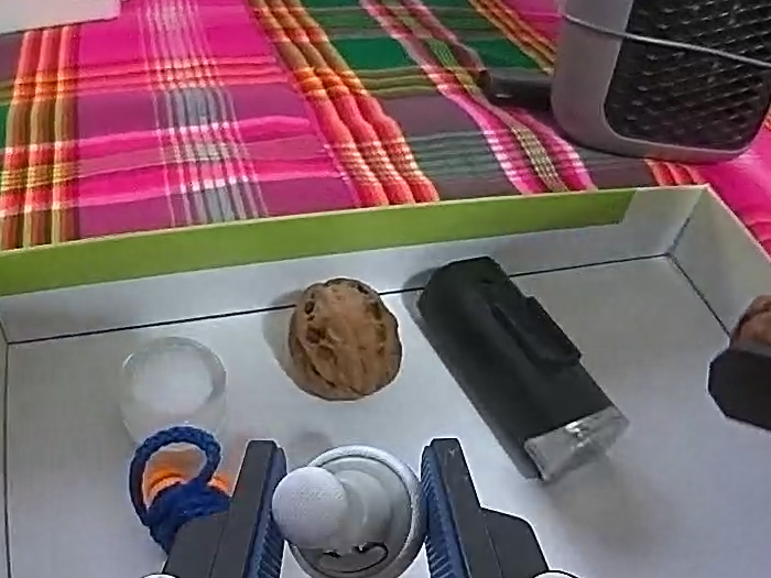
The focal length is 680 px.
1. To put a marker next to the black flashlight on the side nearest the grey fan heater, should it go on the left or right of the black flashlight in the photo?
right
2. With equal real widths, which would appear wider in the image: the black flashlight or the white power strip?
the black flashlight
3. If the black flashlight were put where the white power strip is and the white power strip where the black flashlight is, would the white power strip be moving away from the camera?
no
4. After spinning the image half a turn, is the grey fan heater on the right-hand side?
no
5. If the arm picks up the white power strip and sets it down on the black flashlight, is its sideways motion in the image rightward?
yes
